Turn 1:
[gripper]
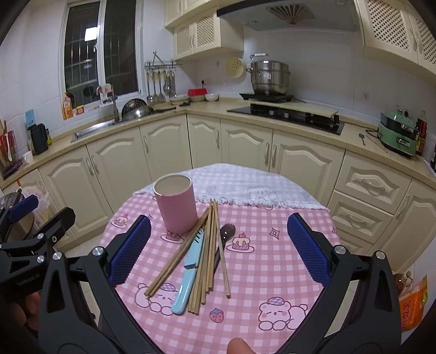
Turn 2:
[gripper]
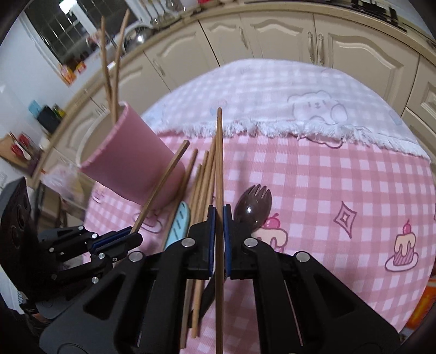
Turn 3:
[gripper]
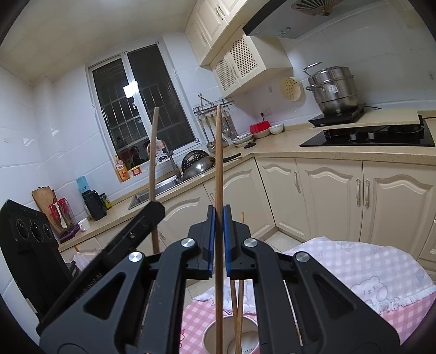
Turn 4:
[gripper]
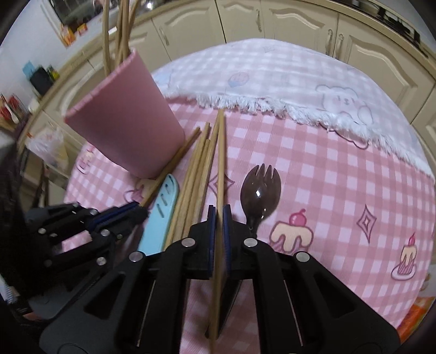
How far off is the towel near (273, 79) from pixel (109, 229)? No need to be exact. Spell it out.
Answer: twenty-five centimetres
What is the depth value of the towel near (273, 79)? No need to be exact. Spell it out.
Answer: nineteen centimetres
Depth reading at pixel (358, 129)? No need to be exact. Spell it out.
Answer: thirteen centimetres
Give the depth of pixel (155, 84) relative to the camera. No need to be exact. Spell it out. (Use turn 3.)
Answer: one hundred fifty-three centimetres
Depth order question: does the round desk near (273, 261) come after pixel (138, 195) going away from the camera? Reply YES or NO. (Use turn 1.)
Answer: NO
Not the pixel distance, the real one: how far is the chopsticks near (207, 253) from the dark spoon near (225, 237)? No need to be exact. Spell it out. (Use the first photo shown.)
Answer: six centimetres
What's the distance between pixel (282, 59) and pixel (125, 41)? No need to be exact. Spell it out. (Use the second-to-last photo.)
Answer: one hundred sixty-four centimetres
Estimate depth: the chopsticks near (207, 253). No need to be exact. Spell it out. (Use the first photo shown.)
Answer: twenty-nine centimetres
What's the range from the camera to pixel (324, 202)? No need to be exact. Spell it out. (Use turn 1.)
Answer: seventy-eight centimetres
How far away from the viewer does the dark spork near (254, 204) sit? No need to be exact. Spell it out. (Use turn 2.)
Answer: sixteen centimetres
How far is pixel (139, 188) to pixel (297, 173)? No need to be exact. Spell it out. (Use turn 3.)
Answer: one hundred thirty-five centimetres
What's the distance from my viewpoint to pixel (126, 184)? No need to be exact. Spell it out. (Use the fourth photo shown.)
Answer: seventeen centimetres
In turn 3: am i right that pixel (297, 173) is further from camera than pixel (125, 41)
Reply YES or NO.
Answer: NO
